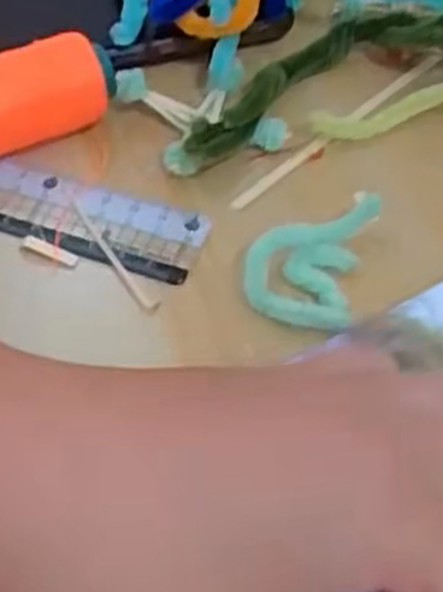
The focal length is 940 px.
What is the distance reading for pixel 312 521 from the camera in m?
0.172

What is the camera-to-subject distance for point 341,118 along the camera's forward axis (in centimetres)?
32.5

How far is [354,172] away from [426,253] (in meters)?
0.038

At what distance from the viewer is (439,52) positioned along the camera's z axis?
0.348 metres

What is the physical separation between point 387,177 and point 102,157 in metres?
0.097

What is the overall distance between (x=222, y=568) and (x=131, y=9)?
0.748 ft

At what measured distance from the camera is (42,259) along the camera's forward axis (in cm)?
29.2

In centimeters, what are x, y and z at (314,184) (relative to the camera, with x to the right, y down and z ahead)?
(3.1, -3.8, 31.9)

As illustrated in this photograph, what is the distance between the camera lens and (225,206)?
30.8 cm

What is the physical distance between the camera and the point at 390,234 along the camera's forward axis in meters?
0.307

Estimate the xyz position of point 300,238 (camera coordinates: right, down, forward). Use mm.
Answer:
(24, -17, 287)

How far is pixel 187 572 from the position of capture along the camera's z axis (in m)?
0.166

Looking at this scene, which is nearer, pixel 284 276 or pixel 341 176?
pixel 284 276

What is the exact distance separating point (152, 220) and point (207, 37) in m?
0.074

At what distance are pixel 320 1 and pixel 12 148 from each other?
0.136 meters

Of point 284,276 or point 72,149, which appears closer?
point 284,276

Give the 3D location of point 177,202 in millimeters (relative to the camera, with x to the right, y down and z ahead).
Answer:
(-14, -30, 307)

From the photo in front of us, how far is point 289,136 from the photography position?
32.2 centimetres

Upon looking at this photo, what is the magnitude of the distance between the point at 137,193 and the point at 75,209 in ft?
0.072

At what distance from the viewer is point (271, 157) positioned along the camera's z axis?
0.319 metres

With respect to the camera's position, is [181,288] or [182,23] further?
[182,23]
